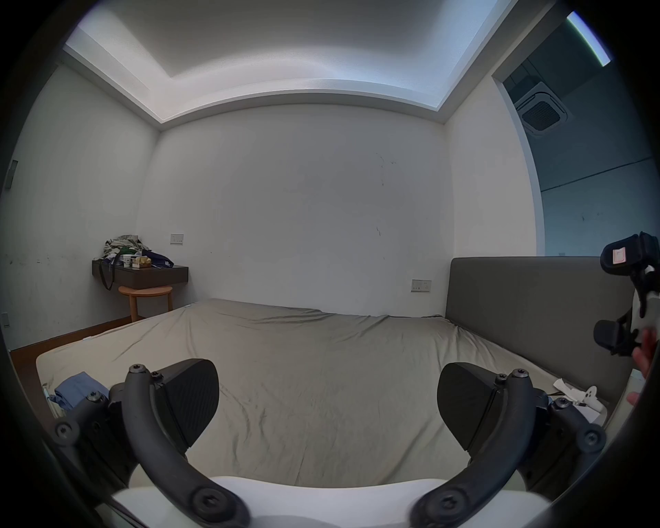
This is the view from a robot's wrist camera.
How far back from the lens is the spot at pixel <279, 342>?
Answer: 0.86 m
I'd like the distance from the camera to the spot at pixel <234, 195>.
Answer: 1.47 m
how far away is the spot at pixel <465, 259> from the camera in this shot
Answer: 1.22 m
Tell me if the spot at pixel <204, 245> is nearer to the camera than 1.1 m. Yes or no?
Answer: no
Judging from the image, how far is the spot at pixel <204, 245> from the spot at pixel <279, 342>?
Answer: 1.19 m
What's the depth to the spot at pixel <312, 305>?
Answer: 1.48 m
